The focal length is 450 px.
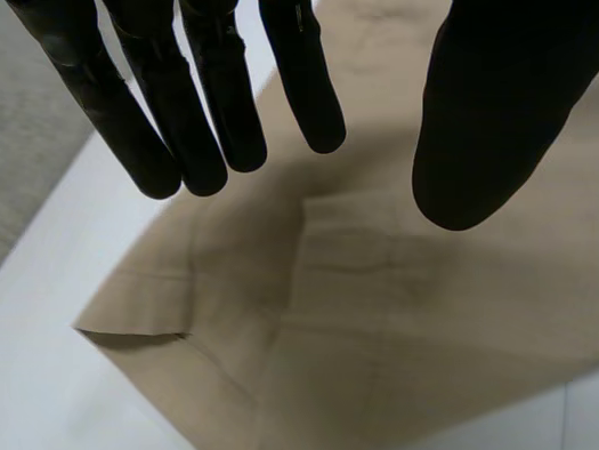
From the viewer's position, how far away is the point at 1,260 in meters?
0.49

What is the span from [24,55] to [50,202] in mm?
179

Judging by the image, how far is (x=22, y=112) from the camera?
20.06 inches

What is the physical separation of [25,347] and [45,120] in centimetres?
30.8

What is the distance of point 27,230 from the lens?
1.650 ft

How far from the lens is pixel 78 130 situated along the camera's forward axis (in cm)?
56.0

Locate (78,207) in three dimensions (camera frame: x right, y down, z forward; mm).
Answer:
(-229, -18, 453)

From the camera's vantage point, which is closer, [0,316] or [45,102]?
[0,316]

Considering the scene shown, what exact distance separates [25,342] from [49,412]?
0.10 metres

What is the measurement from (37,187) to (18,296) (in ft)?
0.54

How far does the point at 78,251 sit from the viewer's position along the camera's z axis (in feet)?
1.28

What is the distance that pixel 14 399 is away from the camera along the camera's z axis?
0.31 meters

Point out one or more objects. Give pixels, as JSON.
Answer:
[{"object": "tan cloth", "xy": [429, 321]}]

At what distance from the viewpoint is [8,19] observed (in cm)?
50.1

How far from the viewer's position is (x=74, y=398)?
0.27 meters

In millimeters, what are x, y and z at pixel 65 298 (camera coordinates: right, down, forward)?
(-188, 59, 351)
